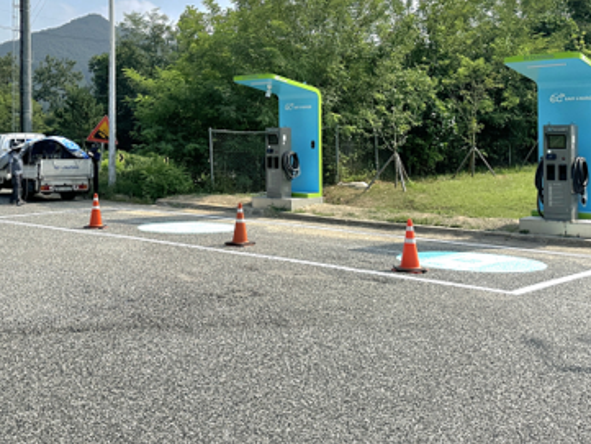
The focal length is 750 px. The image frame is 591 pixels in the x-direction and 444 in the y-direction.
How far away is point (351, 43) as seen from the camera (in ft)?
71.9

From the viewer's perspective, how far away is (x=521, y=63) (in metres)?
13.1

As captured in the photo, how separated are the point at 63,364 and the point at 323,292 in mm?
3339

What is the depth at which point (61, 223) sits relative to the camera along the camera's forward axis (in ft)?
46.8

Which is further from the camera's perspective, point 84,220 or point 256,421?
point 84,220

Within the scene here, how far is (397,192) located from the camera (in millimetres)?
18400

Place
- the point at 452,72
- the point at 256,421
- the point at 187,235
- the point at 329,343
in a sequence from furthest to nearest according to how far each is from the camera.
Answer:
the point at 452,72
the point at 187,235
the point at 329,343
the point at 256,421

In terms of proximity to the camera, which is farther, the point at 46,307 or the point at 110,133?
the point at 110,133

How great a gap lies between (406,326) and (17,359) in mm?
3118

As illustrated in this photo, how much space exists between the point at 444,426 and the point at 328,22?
1899cm

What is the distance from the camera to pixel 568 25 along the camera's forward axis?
31.2m

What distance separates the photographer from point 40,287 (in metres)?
7.80

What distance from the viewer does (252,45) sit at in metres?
21.8

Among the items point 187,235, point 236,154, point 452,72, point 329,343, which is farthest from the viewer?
point 452,72

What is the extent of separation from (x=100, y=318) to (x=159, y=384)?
1866mm

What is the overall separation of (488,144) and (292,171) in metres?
12.3

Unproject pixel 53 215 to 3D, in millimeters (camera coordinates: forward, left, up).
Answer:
(15823, 5224, 123)

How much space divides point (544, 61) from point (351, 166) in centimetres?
909

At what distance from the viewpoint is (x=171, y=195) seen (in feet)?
65.2

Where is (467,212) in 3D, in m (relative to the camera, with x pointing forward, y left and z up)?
(15.48, -3.35, 0.23)

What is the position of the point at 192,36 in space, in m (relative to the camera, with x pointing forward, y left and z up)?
(26.65, 3.73, 6.72)

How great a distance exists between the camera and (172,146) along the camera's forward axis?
2233cm
